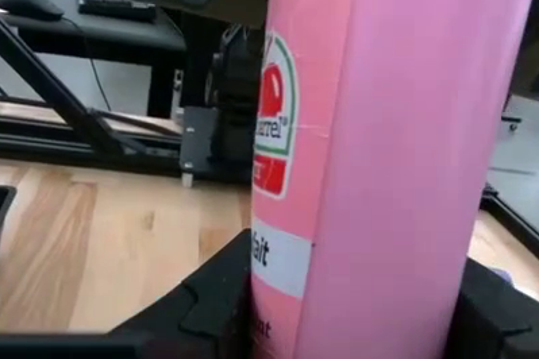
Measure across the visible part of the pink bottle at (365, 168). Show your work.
True size ≈ 3.8 cm
Edge pixels: (255, 157), (483, 180)
Size in the image = √((483 − 255)² + (180 − 157)²) = 229 px
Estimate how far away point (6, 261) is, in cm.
33.6
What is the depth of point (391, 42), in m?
0.061
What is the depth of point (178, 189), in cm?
49.0
